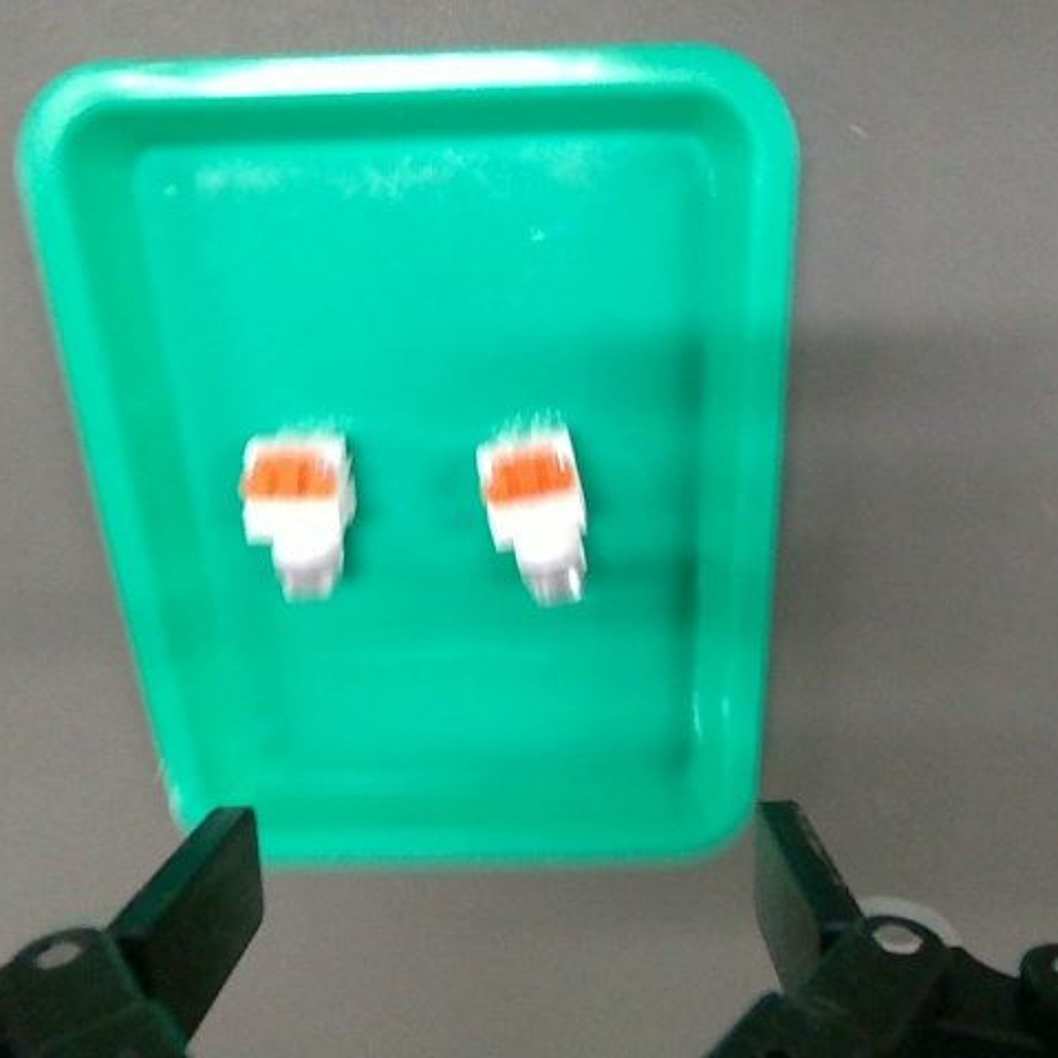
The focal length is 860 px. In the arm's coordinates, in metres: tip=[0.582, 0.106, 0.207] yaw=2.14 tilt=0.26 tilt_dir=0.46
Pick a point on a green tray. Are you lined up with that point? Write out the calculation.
Green tray: pixel (408, 252)
Where the gripper would land: (549, 544)
Gap right in the image ≈ -0.051 m
Gap up in the image ≈ 0.109 m
Image right, in the arm's axes = (cos(yaw), sin(yaw)) = (cos(2.14), sin(2.14)) = (-0.539, 0.842)
Image up, in the arm's axes = (-sin(yaw), cos(yaw)) = (-0.842, -0.539)
Move = gap right · image right + gap up · image up = -0.051 · (-0.539, 0.842) + 0.109 · (-0.842, -0.539) = (-0.064, -0.102) m
Goal = tip + move = (0.582, 0.106) + (-0.064, -0.102) = (0.518, 0.004) m
Distance to move = √((-0.064)² + (-0.102)²) = 0.120 m
Lined up (within 0.02 m)? 0.120 ≥ 0.02, so no
